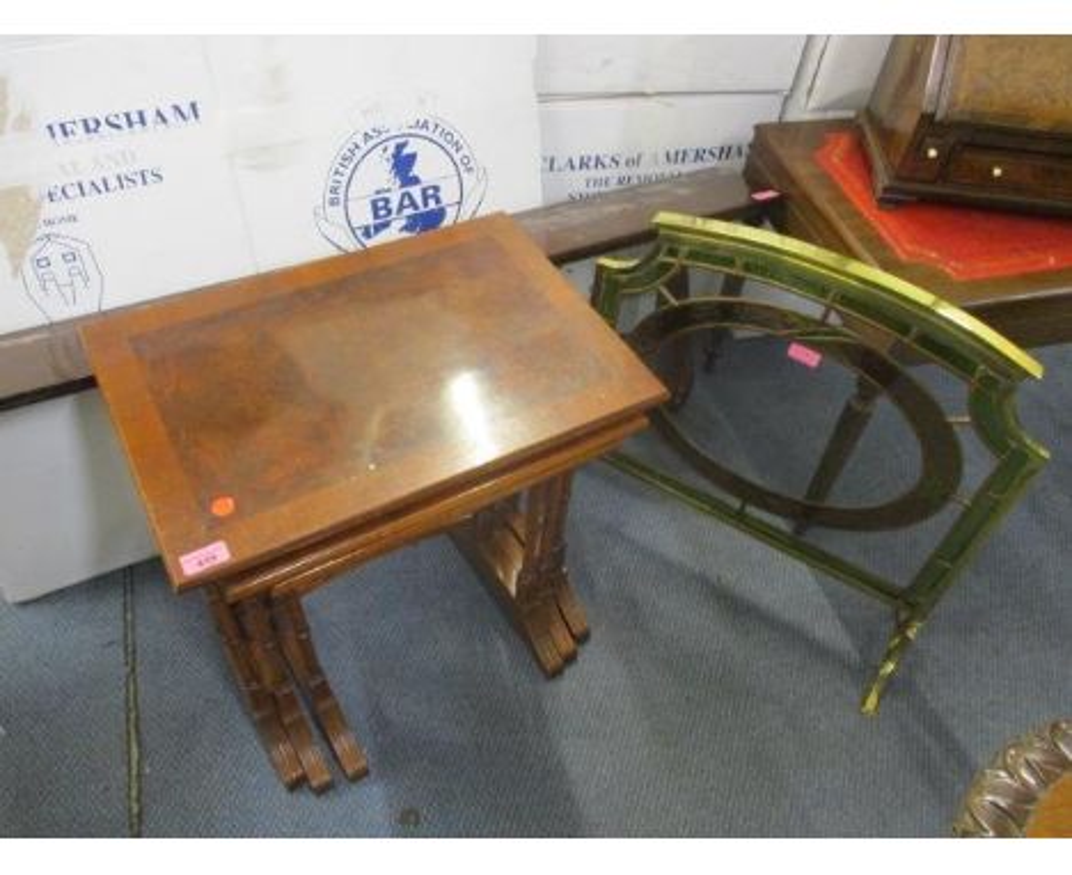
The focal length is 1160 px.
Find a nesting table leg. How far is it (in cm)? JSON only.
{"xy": [530, 569], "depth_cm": 161.2}
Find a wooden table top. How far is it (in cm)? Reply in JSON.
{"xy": [353, 390], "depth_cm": 127.2}
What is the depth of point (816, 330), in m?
1.392
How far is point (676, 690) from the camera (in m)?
1.694
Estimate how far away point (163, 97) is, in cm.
137.3
